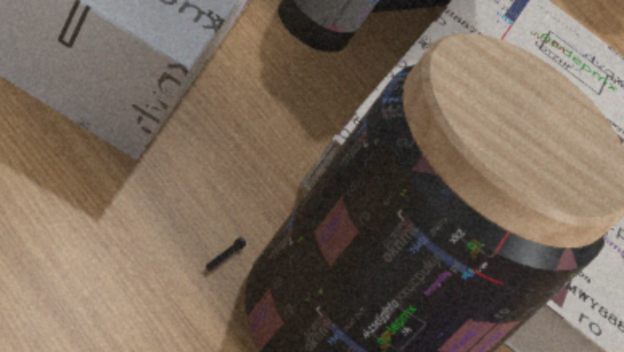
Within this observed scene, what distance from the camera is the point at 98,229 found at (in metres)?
0.396

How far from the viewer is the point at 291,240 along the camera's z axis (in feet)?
1.228

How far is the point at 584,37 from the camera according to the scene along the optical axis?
628 mm

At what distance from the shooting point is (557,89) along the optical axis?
36.0cm

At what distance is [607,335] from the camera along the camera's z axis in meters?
0.449

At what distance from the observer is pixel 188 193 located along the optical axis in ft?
1.411

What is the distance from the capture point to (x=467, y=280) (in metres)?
0.327
